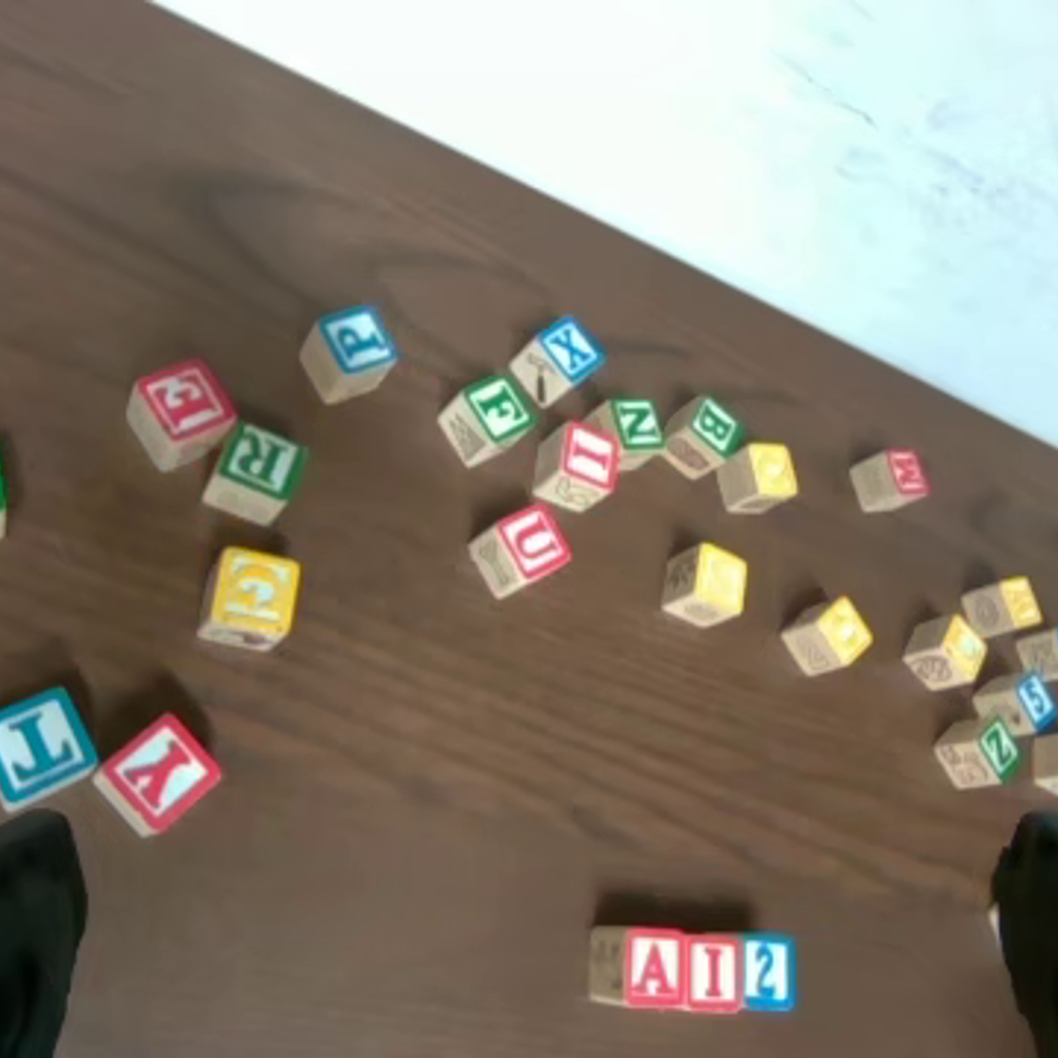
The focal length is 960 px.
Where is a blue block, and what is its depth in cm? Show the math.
Location: (33, 739)
Edge pixels: (15, 704), (55, 792)
Apparent size = √((55 - 15)² + (792 - 704)²) = 97 px
Actual size ≈ 3.2 cm
Depth = focal length · actual size / apparent size = 960 · 3.2 / 97 = 31.7 cm
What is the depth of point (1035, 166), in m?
0.507
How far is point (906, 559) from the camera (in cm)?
60.6
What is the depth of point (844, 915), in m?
0.493
